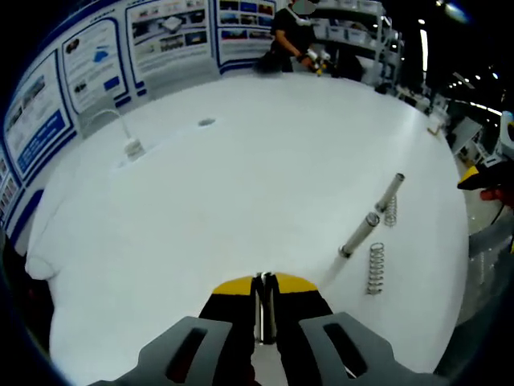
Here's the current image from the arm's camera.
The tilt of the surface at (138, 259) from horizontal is 0°.
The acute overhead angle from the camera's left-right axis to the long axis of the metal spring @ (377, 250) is 68°.
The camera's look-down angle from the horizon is 47°.
